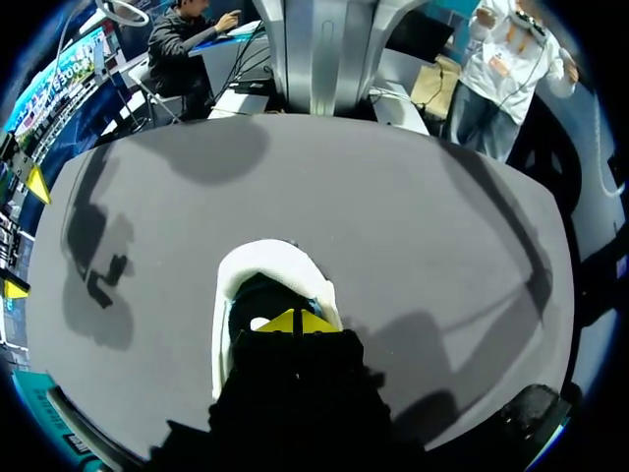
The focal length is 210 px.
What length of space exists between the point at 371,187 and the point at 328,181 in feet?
0.178

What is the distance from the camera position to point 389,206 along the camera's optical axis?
9.23 inches

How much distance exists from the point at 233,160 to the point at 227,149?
27 mm

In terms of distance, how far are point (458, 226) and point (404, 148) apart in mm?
141

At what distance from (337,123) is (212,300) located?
0.297 m

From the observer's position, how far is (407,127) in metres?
0.615

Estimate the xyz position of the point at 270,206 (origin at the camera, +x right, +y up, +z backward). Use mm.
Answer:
(-42, 32, -229)

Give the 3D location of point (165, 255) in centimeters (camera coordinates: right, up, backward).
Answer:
(-16.7, -2.3, -20.3)

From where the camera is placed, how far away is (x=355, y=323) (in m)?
0.184

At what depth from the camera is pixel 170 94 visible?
877 millimetres

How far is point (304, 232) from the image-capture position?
0.219m

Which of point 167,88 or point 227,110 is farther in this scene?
point 167,88

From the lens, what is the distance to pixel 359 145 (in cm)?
27.2

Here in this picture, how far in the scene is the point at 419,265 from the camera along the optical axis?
0.681 ft

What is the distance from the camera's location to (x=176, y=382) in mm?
148

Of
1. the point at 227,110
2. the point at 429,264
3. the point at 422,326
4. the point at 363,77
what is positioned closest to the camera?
the point at 422,326

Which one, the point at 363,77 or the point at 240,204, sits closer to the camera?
the point at 240,204

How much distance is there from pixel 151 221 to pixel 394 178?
327mm

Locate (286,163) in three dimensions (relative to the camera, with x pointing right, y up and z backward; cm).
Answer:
(-2.7, 9.1, -25.4)

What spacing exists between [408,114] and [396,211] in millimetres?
675

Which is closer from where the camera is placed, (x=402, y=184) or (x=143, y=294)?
(x=143, y=294)

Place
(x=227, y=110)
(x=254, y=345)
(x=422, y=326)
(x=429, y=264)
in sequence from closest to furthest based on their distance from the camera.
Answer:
1. (x=254, y=345)
2. (x=422, y=326)
3. (x=429, y=264)
4. (x=227, y=110)

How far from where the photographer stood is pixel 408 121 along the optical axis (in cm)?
63.0
